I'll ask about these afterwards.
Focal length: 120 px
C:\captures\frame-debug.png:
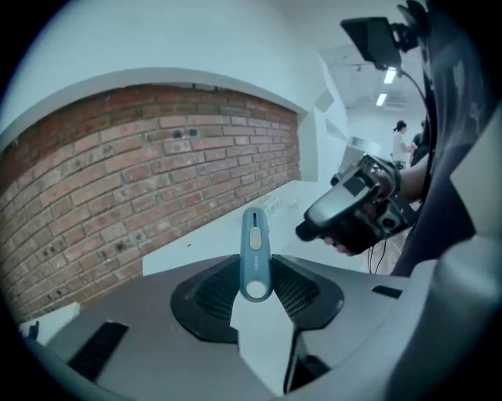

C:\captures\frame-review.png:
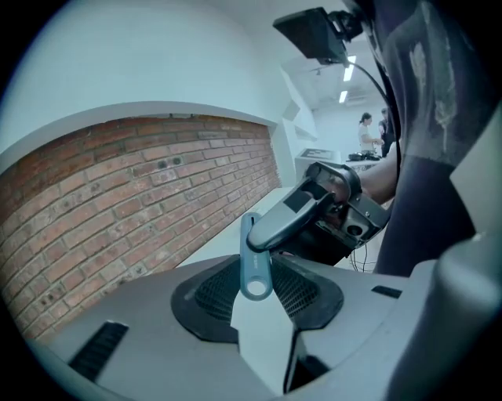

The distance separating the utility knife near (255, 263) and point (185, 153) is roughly 59.6cm.
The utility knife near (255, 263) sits 10.6cm from the camera.
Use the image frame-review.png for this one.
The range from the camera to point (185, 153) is 50.9cm.
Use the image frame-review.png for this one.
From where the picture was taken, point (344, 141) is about 397.0cm away.
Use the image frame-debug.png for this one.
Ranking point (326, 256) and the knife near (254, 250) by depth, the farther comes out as point (326, 256).
